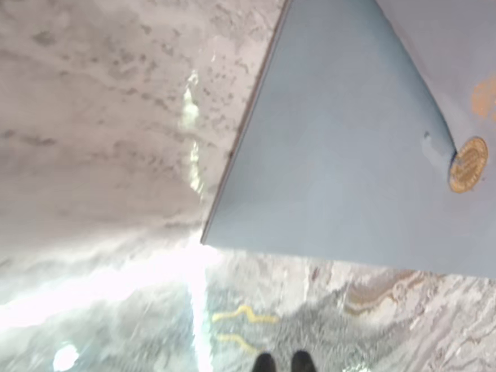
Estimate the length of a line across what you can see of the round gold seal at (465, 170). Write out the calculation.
Real size ≈ 2.5 cm
Endpoints: (455, 191), (481, 138)
Size in the image = √((481 - 455)² + (191 - 138)²) = 59 px
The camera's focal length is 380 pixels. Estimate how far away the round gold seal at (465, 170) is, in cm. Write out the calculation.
Depth = focal length × real size / size in the image = 380 × 2.5 / 59 = 16.1 cm
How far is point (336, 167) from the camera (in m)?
0.134
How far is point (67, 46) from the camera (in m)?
0.084
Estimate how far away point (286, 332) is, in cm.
15.1
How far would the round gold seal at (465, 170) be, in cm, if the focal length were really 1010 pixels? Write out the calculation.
Depth = focal length × real size / size in the image = 1010 × 2.5 / 59 = 42.8 cm
